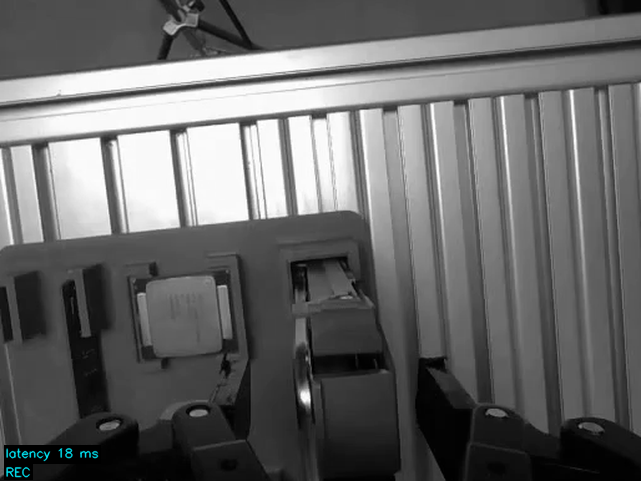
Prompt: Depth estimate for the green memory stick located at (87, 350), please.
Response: around 255mm

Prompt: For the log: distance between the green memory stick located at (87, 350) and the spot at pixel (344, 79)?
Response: around 203mm

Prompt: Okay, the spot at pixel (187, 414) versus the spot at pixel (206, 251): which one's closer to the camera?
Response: the spot at pixel (187, 414)

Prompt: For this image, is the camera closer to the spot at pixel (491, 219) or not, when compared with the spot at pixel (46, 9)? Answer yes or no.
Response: yes

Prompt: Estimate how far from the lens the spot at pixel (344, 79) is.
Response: around 270mm

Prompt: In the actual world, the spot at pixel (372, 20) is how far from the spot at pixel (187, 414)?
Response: around 990mm

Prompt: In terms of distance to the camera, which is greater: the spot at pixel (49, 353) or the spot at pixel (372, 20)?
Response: the spot at pixel (372, 20)

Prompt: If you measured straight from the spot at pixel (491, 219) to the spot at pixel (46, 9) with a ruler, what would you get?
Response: around 1066mm

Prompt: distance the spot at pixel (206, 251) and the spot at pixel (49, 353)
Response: around 106mm

